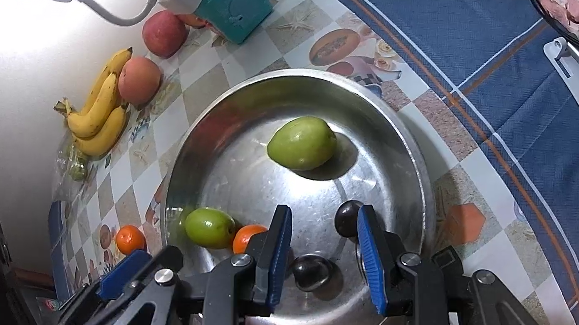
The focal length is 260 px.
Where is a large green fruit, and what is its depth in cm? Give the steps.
Position in the image: (303, 143)
Opposite edges: (278, 163), (328, 125)
Size in pixels = √((328 - 278)² + (163 - 125)²) = 63 px
Real size ≈ 4.7 cm
Depth = focal length × real size / size in pixels = 260 × 4.7 / 63 = 19.4 cm
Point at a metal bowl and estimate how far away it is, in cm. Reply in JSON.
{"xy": [223, 168], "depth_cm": 23.5}
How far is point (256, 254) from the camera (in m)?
0.09
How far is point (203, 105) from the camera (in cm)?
27.1
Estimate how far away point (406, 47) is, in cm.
21.2
